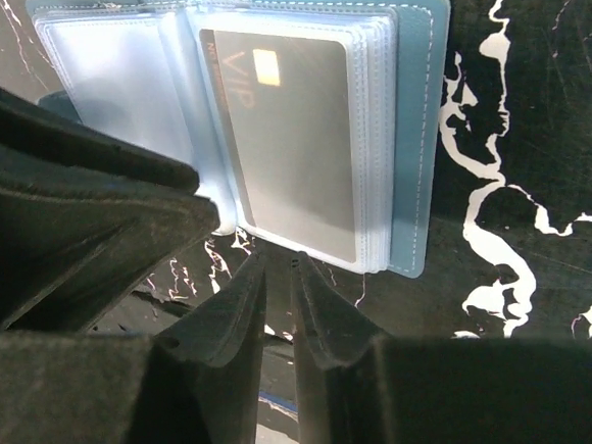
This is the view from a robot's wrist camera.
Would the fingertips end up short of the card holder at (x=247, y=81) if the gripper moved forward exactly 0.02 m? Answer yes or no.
Yes
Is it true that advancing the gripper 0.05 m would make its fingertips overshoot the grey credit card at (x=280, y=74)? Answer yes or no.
Yes
